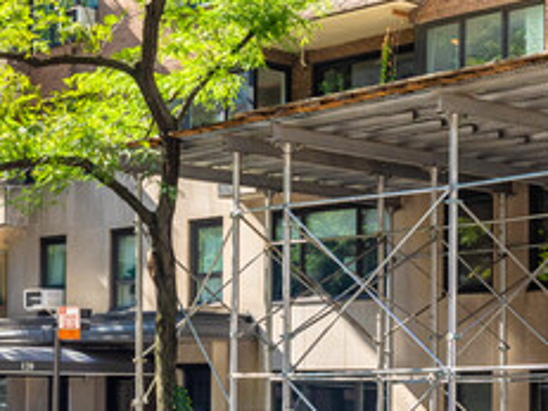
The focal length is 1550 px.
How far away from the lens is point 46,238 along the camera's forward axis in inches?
1294

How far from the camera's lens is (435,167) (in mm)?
22480

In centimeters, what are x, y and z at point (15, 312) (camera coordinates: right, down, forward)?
(-558, 231, 3324)

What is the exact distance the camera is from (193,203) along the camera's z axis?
2951 centimetres

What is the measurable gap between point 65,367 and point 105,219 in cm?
510

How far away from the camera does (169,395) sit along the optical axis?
19959 millimetres

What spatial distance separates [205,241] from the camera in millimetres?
29593

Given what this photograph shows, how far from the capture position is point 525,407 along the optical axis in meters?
24.0

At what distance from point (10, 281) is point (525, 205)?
13.1 metres

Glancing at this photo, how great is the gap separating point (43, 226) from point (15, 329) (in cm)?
374

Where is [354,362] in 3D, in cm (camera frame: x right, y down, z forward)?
(134, 262, 2618)

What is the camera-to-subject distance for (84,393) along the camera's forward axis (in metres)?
31.3

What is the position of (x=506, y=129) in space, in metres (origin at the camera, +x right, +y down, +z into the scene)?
(2.99, -0.98, 20.44)

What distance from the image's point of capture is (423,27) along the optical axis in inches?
1039

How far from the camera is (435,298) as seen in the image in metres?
22.7

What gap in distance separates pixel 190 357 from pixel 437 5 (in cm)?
826

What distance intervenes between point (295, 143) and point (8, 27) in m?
4.33

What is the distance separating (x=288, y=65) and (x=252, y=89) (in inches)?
31.3
